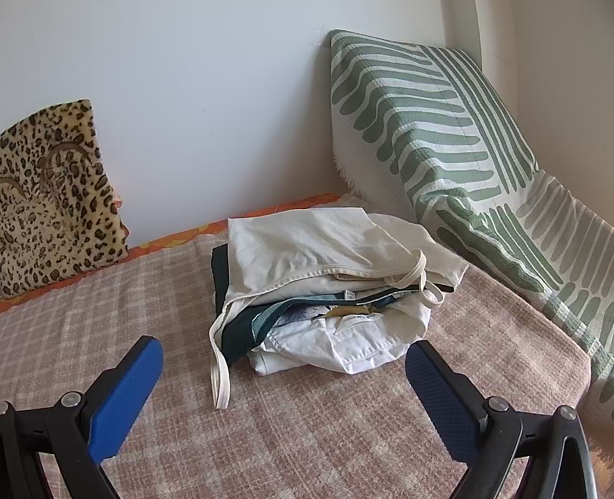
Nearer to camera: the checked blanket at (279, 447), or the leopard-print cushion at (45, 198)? the checked blanket
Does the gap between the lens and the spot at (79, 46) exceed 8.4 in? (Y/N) Y
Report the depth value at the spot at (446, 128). about 61 cm
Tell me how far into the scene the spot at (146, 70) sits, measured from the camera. about 48 cm
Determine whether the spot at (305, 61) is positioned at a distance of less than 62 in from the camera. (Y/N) Y
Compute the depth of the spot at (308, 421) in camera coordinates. about 22 cm
